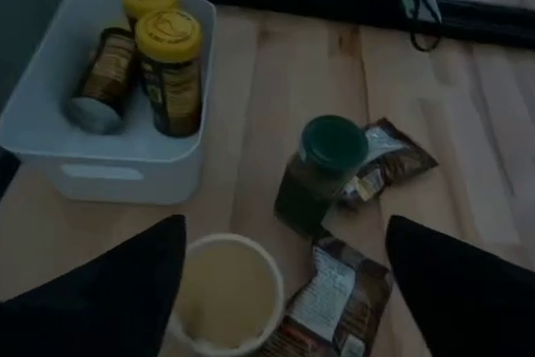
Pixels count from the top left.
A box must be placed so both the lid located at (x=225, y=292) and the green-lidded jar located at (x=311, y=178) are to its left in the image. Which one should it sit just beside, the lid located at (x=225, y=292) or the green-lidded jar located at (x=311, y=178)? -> the green-lidded jar
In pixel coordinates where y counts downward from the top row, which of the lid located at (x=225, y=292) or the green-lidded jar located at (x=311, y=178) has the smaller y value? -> the green-lidded jar
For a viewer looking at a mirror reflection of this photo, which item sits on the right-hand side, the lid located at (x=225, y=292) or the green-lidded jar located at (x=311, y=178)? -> the lid
